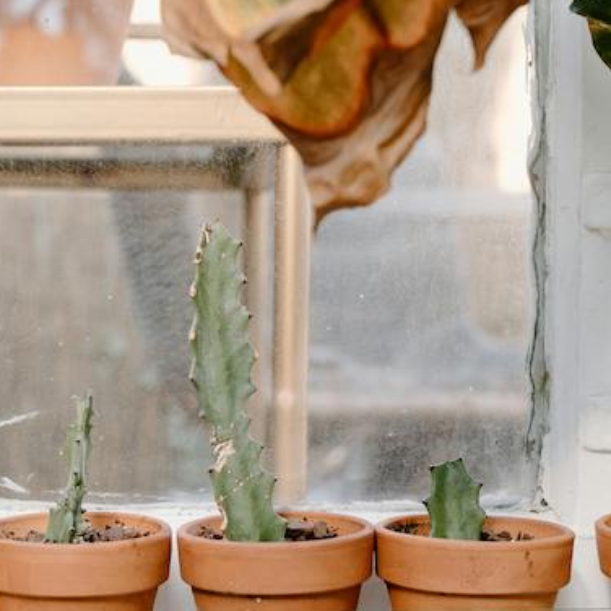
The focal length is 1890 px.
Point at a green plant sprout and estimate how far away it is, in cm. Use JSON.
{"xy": [229, 392], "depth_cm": 101.1}
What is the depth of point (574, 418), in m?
1.134
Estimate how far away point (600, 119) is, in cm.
112.1
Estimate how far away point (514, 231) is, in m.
1.158
